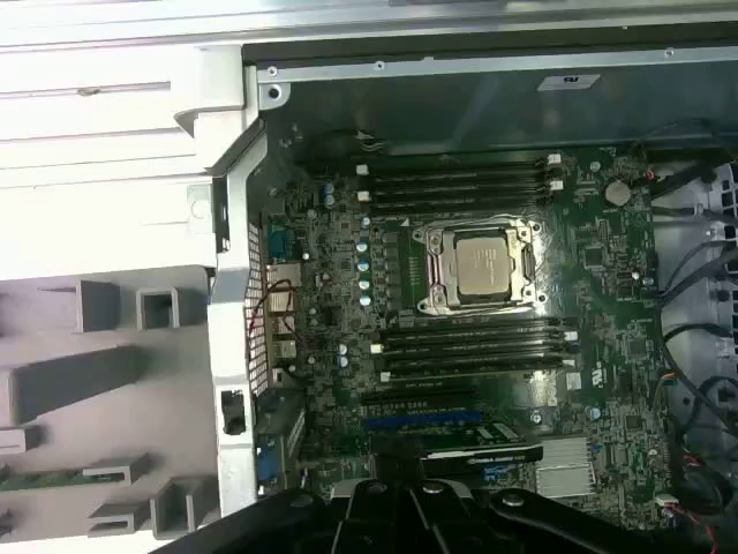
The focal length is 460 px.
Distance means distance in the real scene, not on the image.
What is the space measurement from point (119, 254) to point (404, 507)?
1.139 feet

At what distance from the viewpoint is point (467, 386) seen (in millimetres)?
355

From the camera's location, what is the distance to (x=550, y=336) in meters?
0.355

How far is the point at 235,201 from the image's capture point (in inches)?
8.77

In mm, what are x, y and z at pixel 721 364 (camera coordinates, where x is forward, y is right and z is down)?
(357, 280, 63)

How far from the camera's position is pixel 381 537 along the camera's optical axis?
8.9 centimetres

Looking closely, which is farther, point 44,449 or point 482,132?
point 44,449

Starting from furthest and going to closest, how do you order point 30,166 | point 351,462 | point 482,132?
point 30,166 > point 351,462 > point 482,132

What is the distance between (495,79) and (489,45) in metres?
0.020

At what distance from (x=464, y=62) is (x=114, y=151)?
0.993 feet

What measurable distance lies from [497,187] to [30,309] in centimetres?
38.5

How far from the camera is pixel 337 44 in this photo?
8.36 inches

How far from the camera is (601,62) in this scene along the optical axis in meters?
0.219

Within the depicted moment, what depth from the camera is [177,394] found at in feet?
1.195

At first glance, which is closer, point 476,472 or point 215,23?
point 476,472

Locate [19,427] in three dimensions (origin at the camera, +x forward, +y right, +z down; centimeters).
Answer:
(35.5, -27.4, 11.3)

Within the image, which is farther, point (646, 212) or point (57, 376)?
point (646, 212)

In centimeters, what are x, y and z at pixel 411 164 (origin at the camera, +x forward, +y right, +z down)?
(36.1, 3.5, -9.4)

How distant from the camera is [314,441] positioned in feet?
1.143

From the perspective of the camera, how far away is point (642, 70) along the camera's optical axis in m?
0.229

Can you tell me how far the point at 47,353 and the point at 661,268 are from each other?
0.498 metres

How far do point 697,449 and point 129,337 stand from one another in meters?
0.458

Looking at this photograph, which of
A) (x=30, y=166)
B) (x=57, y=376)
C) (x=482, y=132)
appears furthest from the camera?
(x=30, y=166)
